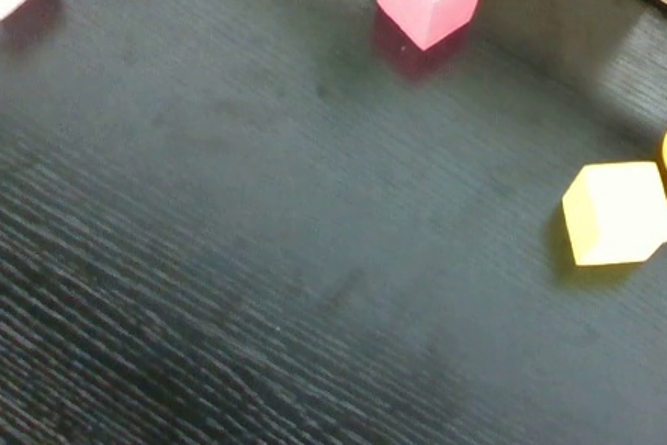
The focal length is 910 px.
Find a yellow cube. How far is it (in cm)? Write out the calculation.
Location: (617, 214)
Opposite edges: (615, 164), (622, 262)
Apparent span = √((622 − 615)² + (262 − 164)²) = 98 px
Physical span ≈ 4.7 cm
Depth = focal length × physical span / apparent span = 910 × 4.7 / 98 = 43.6 cm
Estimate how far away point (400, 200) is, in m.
0.429
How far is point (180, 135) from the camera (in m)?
0.416
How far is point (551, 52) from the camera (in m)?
0.486
